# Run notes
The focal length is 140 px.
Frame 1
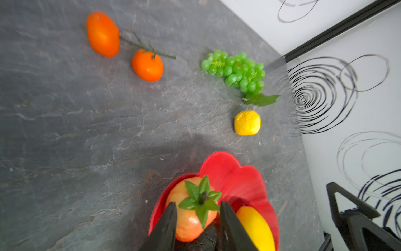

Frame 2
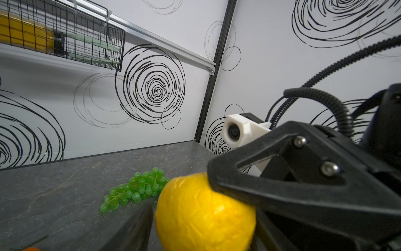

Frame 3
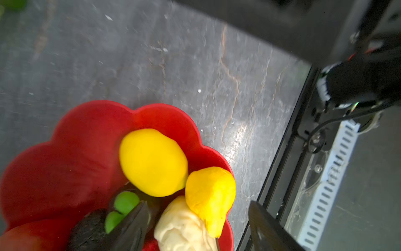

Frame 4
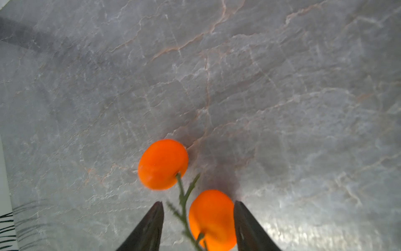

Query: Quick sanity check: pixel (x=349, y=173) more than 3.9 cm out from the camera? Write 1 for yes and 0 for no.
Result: 1
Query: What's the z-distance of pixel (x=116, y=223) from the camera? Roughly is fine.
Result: 18 cm.
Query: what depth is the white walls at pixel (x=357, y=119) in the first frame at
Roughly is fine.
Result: 51 cm.
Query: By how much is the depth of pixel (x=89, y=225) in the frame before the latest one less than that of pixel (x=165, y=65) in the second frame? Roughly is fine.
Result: 46 cm.
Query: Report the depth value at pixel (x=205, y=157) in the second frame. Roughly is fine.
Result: 70 cm.
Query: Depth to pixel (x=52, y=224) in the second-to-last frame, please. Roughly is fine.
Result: 15 cm.
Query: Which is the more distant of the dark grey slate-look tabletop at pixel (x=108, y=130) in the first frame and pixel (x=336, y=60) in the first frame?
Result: Pixel (x=336, y=60) in the first frame.
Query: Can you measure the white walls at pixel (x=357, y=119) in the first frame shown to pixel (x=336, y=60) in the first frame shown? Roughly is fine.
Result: 24 cm.
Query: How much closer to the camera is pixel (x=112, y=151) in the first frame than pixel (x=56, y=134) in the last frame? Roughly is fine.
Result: 5 cm.
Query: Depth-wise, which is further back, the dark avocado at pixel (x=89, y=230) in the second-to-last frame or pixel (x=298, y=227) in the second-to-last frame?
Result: Pixel (x=298, y=227) in the second-to-last frame.
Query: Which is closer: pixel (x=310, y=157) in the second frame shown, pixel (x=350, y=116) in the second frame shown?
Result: Pixel (x=310, y=157) in the second frame shown.
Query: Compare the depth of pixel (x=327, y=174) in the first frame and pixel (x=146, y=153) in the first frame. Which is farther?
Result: Pixel (x=327, y=174) in the first frame.
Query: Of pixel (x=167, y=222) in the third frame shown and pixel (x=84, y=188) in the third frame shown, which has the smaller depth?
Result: Pixel (x=167, y=222) in the third frame shown.
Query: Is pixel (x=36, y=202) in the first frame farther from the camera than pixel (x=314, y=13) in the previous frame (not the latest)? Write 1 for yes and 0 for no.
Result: 1
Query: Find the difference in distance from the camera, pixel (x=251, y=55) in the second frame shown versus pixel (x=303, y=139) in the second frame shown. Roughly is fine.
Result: 58 cm.
